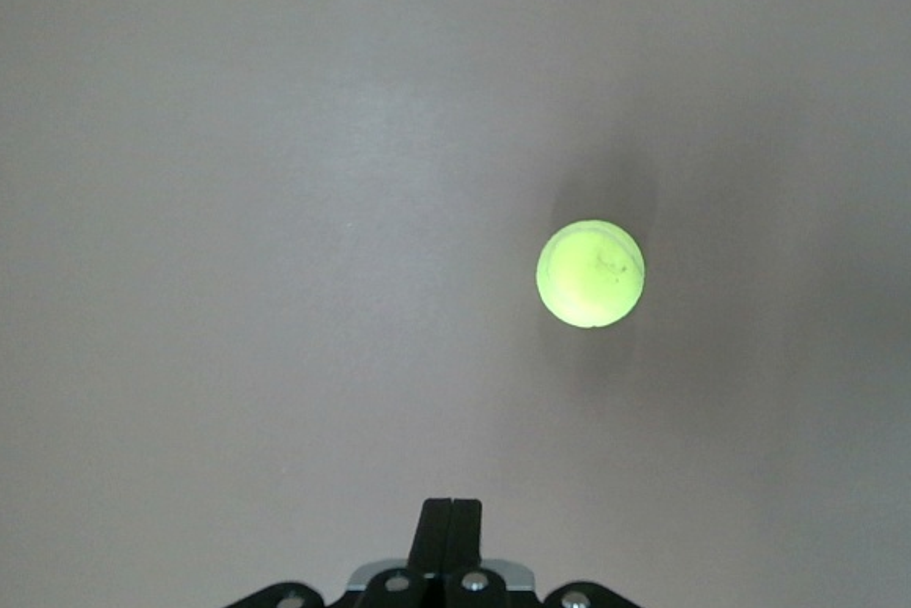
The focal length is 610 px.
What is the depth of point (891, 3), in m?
0.371
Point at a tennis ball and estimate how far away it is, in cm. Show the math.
Position in the image: (589, 269)
Opposite edges: (589, 220), (589, 327)
Size in the image = 327 - 220 = 107 px
True size ≈ 6.3 cm
Distance = focal length × true size / size in the image = 610 × 6.3 / 107 = 35.9 cm
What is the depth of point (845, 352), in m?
0.412
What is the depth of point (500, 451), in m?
0.429
